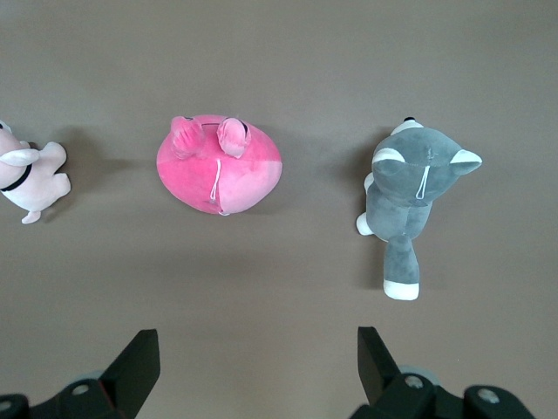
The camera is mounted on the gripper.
- Determine whether the surface at x=169, y=406 or the surface at x=511, y=36 is closer to the camera. Answer in JSON.
- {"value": "surface at x=511, y=36"}
- Let me check the distance from the surface at x=269, y=351 to the surface at x=142, y=387. Report lengths in meters. No need to be exact. Answer in JSON.
- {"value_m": 0.55}
- Is the camera closer to the surface at x=71, y=65 than to the surface at x=142, y=387? Answer in JSON.
- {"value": false}
- Estimate depth: the surface at x=507, y=362. Report lengths in meters. No need to be exact. Answer in JSON.
- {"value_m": 0.63}
- The surface at x=422, y=64 is how far from the camera in meters? No need to be exact. Answer in JSON.
- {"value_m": 0.57}
- Please report the distance between the lens and the surface at x=269, y=351. Report lengths in meters. No need to be exact. Answer in JSON.
- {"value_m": 0.64}
- What distance separates the surface at x=511, y=36 from the surface at x=169, y=406 in meters? No need to be exact. Answer in JSON.
- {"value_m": 0.92}
- What's the spatial distance between the surface at x=422, y=64 and the surface at x=71, y=65 in meters? No need to be exact. Answer in JSON.
- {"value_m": 0.61}
